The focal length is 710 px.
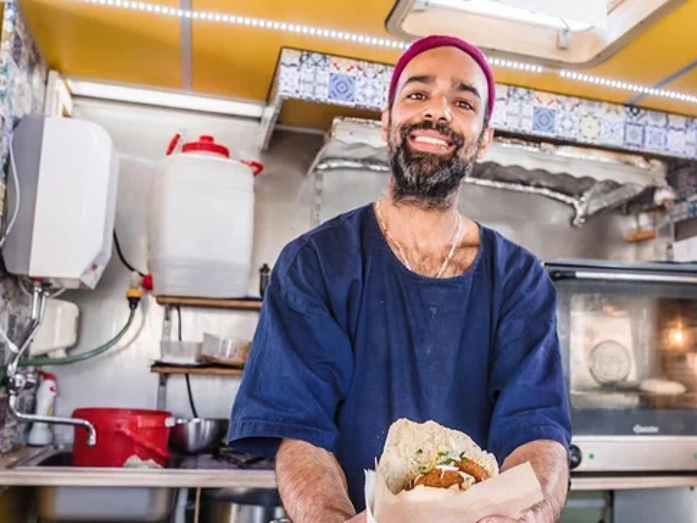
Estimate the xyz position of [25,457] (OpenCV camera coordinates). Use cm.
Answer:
(-103, 62, 234)

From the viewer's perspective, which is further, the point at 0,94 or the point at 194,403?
the point at 194,403

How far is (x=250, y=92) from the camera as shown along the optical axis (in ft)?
9.25

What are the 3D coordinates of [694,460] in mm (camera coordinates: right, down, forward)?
(1272, 732, 2545)

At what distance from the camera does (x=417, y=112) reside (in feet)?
4.46

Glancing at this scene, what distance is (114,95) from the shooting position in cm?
289

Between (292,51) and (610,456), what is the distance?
178 centimetres

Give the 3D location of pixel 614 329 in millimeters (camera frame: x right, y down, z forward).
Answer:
(1003, 258, 2633)

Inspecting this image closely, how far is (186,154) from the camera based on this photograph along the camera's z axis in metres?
2.61

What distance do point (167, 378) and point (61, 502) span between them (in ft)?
2.22

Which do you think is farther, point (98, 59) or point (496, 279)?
point (98, 59)

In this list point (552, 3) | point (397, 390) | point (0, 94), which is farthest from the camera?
point (0, 94)

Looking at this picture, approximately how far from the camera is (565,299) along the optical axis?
256 cm

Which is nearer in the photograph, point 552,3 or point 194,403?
point 552,3

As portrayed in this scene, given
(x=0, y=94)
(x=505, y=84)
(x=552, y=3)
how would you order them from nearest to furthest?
(x=552, y=3)
(x=0, y=94)
(x=505, y=84)

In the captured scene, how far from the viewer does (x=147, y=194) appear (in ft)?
9.58

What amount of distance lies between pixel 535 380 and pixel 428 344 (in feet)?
0.69

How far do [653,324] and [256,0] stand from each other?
1831 millimetres

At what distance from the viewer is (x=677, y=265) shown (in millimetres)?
2615

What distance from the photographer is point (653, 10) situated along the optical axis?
1.91 meters

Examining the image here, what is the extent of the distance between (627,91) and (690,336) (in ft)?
3.19

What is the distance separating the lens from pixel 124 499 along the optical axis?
2264 millimetres

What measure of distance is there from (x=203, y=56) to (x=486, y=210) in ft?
4.64
